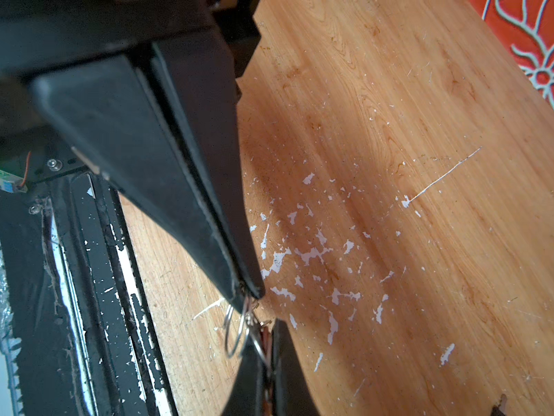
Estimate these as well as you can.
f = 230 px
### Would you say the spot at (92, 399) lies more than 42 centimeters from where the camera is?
no

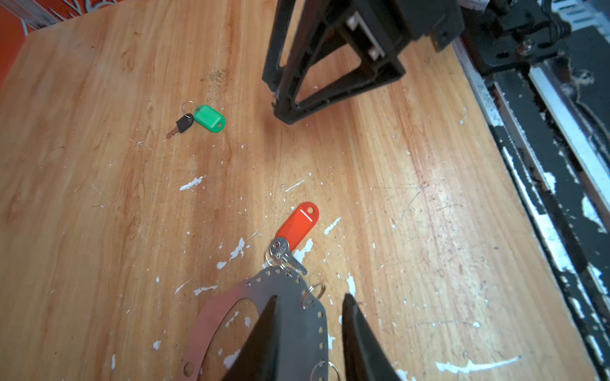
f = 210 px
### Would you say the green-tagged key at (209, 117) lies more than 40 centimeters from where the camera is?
no

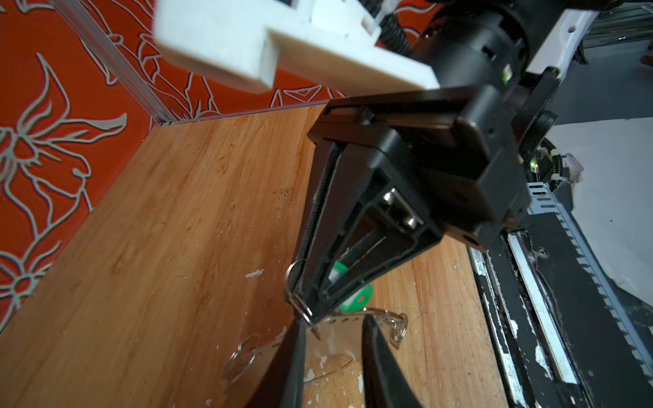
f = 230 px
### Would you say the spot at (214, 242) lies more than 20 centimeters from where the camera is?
yes

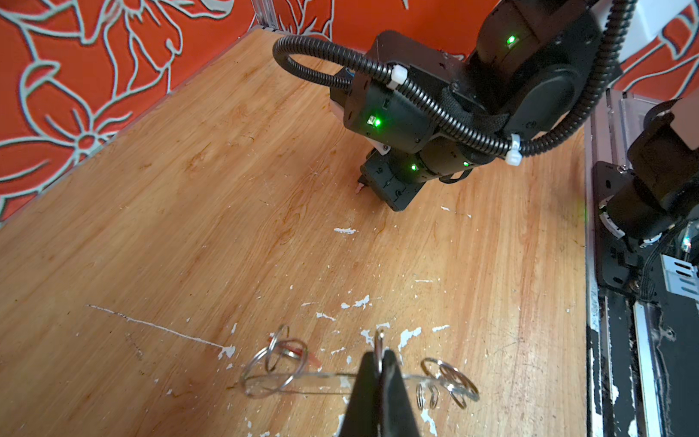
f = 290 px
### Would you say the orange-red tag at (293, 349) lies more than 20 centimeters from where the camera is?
yes

